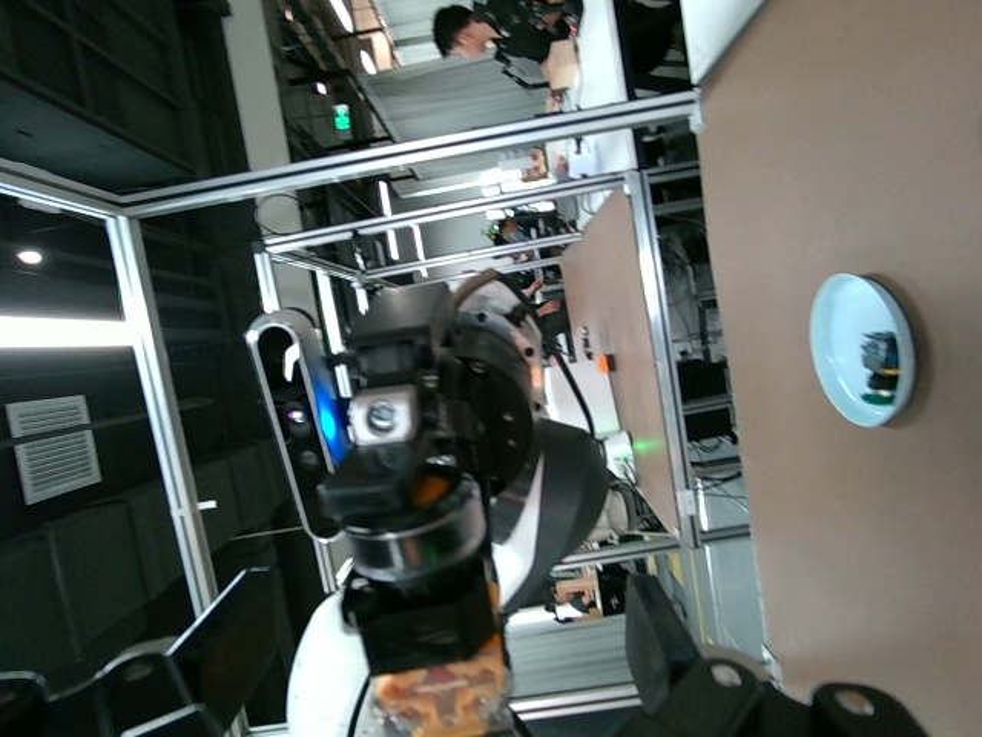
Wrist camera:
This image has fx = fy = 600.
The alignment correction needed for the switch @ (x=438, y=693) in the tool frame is 0.3 centimetres to the left and 1.5 centimetres down.
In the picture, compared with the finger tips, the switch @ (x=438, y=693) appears lower.
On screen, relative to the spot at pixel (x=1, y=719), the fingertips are higher.
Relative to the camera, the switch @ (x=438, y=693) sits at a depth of 14.2 centimetres.
